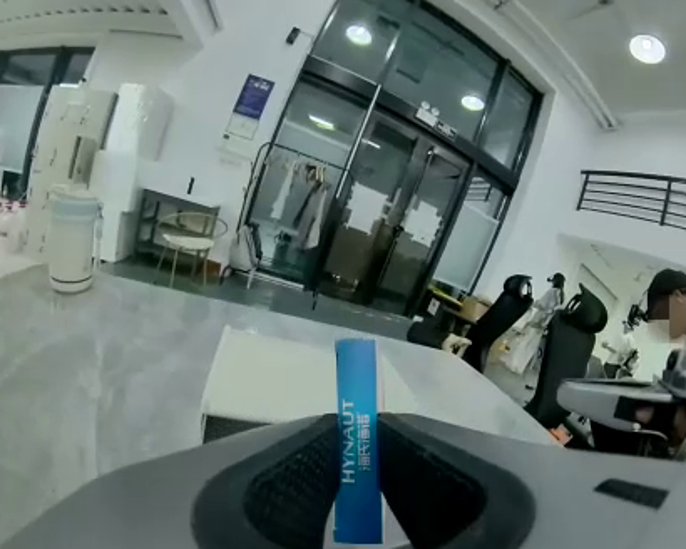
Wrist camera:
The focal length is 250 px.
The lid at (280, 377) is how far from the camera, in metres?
The camera is 0.27 m from the lid at (280, 377).
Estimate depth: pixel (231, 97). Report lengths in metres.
Around 2.16 m.
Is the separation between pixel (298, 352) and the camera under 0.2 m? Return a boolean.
false
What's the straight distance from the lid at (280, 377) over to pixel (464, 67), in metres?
My estimate is 4.38 m.
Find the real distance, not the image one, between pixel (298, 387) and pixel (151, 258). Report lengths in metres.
Roughly 2.82 m.
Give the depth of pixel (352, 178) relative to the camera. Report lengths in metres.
That's 2.91 m.
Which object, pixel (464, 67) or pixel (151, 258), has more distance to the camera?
The more distant is pixel (464, 67).
